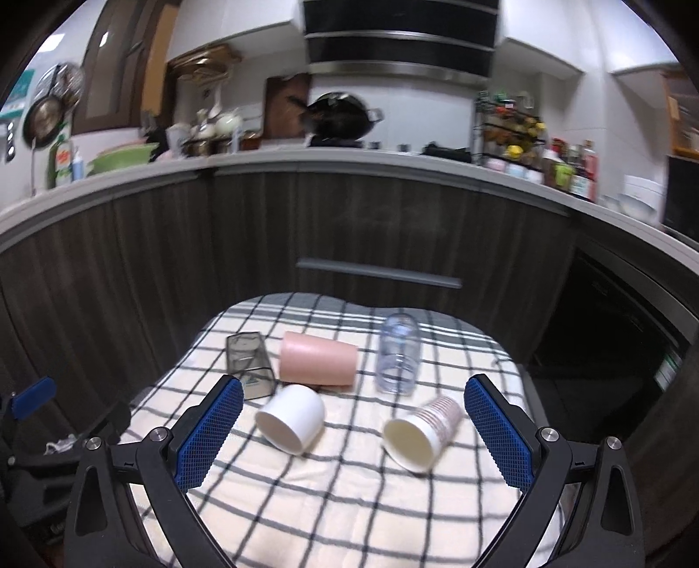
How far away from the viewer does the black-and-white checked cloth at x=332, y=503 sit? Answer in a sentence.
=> Looking through the camera, the black-and-white checked cloth at x=332, y=503 is about 8.7 in away.
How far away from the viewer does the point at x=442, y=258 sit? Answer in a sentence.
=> Looking through the camera, the point at x=442, y=258 is about 33.8 in away.
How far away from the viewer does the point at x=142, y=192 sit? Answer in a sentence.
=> Looking through the camera, the point at x=142, y=192 is about 22.1 in away.
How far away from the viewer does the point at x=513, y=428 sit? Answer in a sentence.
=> Looking through the camera, the point at x=513, y=428 is about 2.7 in away.
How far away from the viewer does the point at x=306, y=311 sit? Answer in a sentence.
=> Looking through the camera, the point at x=306, y=311 is about 21.9 in away.
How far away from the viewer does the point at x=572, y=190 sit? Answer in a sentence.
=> Looking through the camera, the point at x=572, y=190 is about 27.4 in away.
